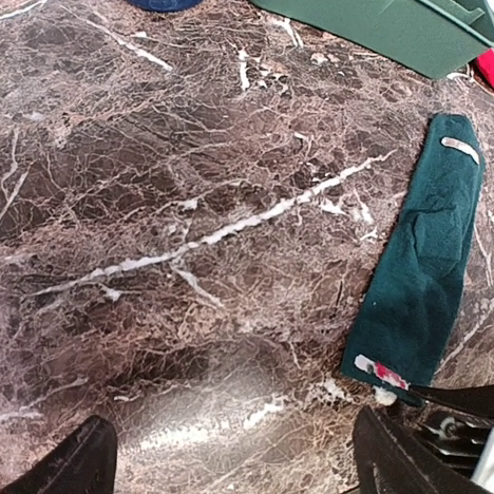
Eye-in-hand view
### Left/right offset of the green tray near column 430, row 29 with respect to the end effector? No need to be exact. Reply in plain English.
16 centimetres to the right, roughly.

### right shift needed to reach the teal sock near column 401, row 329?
Yes.

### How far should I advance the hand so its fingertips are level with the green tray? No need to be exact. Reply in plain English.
That'd be 22 centimetres.

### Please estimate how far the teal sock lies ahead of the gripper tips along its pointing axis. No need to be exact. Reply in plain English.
Close to 12 centimetres.

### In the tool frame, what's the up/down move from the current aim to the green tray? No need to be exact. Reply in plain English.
Around 15 centimetres up, I think.

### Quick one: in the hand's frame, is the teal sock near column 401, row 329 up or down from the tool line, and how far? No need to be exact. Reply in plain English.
Shift 6 centimetres down.

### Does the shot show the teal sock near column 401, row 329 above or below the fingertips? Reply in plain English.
The teal sock near column 401, row 329 appears above the fingertips in the shot.

